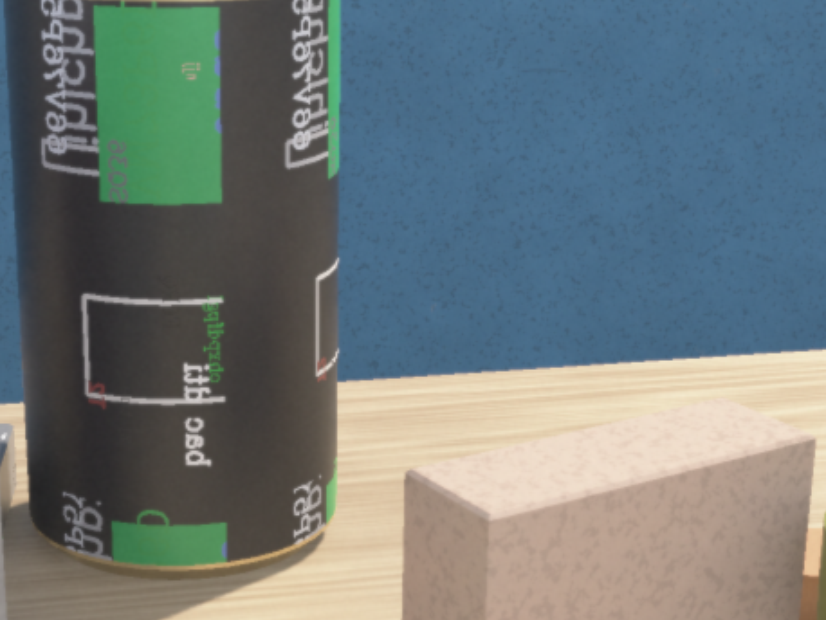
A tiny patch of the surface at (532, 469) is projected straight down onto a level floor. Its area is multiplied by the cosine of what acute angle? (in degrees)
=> 0
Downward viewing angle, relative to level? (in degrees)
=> 17
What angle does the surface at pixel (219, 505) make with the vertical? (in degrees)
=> 0
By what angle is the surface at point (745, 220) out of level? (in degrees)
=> 90
